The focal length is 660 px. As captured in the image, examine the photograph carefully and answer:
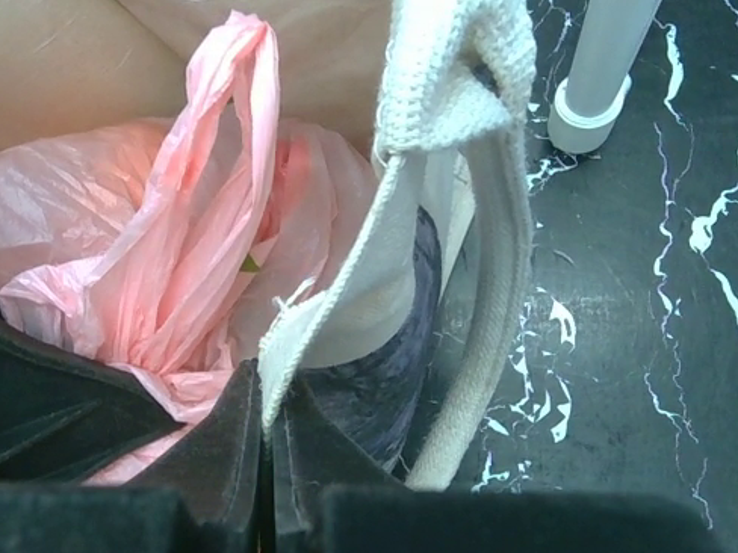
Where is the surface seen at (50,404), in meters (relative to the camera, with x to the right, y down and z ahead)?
(-0.097, 0.039, 0.188)

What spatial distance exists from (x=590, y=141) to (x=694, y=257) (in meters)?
0.087

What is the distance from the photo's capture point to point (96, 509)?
32 millimetres

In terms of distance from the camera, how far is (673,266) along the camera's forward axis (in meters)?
0.390

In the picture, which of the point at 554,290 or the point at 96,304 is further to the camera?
the point at 554,290

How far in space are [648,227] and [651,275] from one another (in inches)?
1.10

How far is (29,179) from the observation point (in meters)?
0.212

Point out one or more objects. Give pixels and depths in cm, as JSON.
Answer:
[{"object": "bag", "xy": [165, 245], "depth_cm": 18.8}]

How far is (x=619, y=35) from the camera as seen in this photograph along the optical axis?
0.291 metres

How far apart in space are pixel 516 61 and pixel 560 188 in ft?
1.043

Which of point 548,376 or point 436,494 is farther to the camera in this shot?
point 548,376

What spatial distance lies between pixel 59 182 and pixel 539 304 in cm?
27.4

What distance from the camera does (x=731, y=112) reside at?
0.405 metres

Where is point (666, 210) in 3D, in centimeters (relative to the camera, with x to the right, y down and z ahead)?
(16.5, -3.7, 39.7)

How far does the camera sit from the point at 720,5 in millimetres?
418

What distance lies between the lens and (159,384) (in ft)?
0.650

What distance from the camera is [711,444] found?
36.9 centimetres

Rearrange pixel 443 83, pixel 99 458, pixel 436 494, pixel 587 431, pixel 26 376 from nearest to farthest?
pixel 436 494, pixel 443 83, pixel 26 376, pixel 99 458, pixel 587 431
